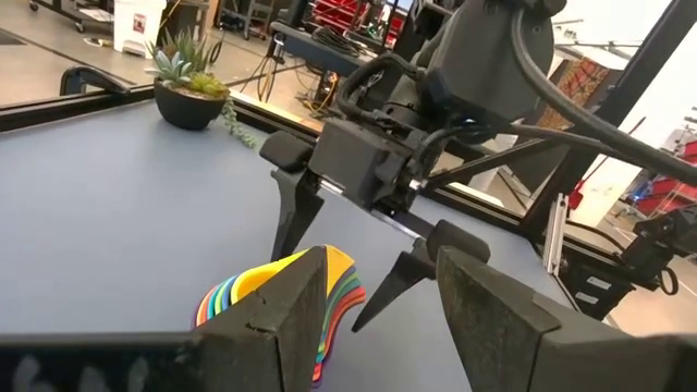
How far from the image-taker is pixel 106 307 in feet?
0.80

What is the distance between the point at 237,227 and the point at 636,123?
4240 mm

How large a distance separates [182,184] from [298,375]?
14.94 inches

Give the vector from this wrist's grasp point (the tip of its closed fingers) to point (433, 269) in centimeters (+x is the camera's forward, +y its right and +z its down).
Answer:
(11.8, 4.3, 2.6)

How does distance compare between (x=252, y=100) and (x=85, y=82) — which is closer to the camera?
(x=85, y=82)

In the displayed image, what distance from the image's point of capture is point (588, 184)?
12.115ft

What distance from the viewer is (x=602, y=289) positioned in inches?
26.76

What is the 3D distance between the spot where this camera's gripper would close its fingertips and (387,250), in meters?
0.34

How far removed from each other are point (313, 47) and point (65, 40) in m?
3.49

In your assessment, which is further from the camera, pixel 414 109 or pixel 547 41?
pixel 414 109

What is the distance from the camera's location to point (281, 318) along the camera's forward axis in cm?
6.3

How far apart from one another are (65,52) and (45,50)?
0.474 feet

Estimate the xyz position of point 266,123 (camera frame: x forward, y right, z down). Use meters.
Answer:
(0.648, -0.157, -0.139)

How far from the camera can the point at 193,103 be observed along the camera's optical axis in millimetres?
499

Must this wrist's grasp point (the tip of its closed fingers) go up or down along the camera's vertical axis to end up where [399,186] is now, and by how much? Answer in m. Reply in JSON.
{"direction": "up", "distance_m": 0.028}

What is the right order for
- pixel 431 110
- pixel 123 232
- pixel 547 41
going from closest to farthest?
pixel 547 41
pixel 431 110
pixel 123 232

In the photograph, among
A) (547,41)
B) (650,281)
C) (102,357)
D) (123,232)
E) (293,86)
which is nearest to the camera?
(102,357)

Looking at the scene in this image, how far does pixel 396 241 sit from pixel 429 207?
16.9 cm

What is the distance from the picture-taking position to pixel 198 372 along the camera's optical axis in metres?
0.04

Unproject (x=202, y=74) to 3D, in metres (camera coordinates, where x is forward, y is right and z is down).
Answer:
(0.521, -0.222, -0.185)

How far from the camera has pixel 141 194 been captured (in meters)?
0.36

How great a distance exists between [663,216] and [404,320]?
0.60 meters

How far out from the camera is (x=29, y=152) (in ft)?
1.16

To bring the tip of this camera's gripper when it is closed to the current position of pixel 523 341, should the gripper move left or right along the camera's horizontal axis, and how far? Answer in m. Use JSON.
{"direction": "right", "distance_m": 0.021}

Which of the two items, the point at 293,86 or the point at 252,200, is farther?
the point at 293,86

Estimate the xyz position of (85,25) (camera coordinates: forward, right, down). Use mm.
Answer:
(3544, -2702, -1766)

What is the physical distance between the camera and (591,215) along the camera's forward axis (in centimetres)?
378.6
